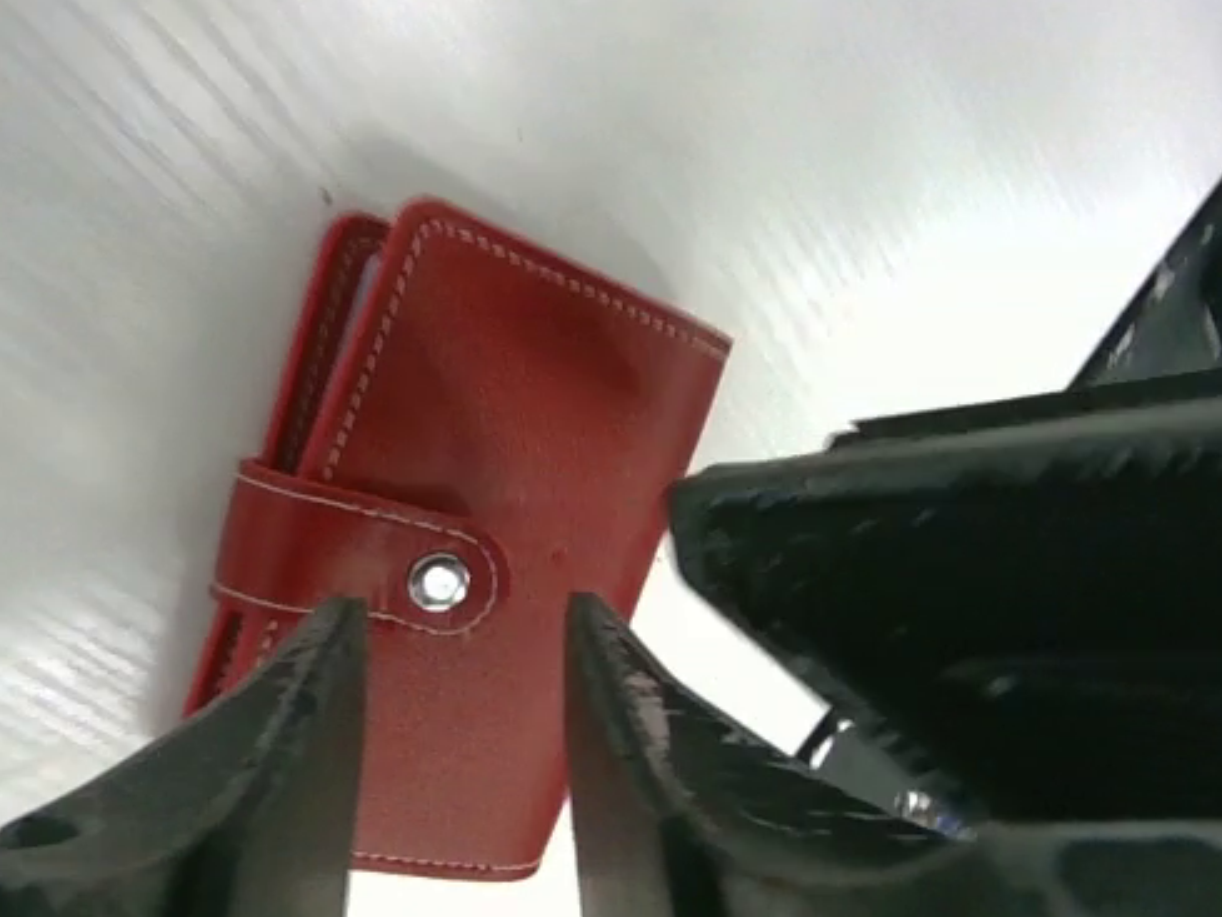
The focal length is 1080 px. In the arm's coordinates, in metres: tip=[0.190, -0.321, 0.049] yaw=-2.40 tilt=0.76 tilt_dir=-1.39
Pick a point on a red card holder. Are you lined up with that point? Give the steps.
Red card holder: pixel (498, 388)
Where the gripper would land, going straight down: (412, 578)
Gap right in the image ≈ 0.014 m
Gap up in the image ≈ 0.028 m
Image right, in the arm's axes = (cos(yaw), sin(yaw)) = (cos(-2.40), sin(-2.40)) = (-0.737, -0.675)
Image up, in the arm's axes = (-sin(yaw), cos(yaw)) = (0.675, -0.737)
Move = gap right × image right + gap up × image up = 0.014 × (-0.737, -0.675) + 0.028 × (0.675, -0.737) = (0.009, -0.030) m
Goal = tip + move = (0.190, -0.321) + (0.009, -0.030) = (0.199, -0.351) m
Length of the move = √(0.009² + (-0.030)²) = 0.031 m
Lined up (within 0.02 m)? 0.031 ≥ 0.02, so no
